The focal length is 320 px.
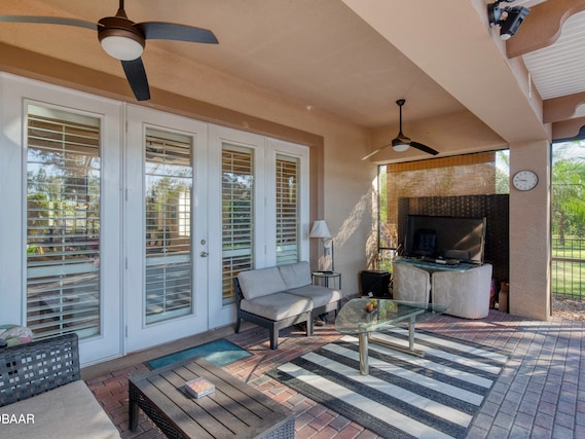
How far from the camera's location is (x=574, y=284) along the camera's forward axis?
15.6 feet

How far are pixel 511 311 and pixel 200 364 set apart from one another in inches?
177

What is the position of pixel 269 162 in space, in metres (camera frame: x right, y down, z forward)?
(-0.33, -0.80, 4.48)

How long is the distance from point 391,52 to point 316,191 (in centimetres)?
227

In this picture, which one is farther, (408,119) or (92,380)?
(408,119)

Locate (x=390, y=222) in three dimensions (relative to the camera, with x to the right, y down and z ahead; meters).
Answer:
(1.86, 0.06, 6.14)

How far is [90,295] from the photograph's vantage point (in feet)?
9.37

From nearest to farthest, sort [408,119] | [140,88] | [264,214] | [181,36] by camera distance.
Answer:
[181,36] → [140,88] → [264,214] → [408,119]

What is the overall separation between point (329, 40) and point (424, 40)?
4.20ft

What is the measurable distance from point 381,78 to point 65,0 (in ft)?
10.4

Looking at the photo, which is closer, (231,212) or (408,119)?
(231,212)

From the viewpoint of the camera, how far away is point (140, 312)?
318 cm

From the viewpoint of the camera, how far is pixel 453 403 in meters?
2.38

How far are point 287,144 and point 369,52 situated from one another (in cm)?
180

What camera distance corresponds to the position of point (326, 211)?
5.12 meters

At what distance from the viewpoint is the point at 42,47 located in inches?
96.7

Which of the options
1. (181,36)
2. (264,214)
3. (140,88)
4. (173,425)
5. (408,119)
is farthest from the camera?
(408,119)

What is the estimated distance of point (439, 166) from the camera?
5.54 metres

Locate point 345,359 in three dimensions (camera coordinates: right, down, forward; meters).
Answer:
(0.51, 1.35, 3.08)

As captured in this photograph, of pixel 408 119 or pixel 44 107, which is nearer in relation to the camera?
pixel 44 107

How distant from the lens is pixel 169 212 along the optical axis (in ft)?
11.2

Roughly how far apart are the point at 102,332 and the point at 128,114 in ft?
6.95

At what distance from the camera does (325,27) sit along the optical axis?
2780 millimetres
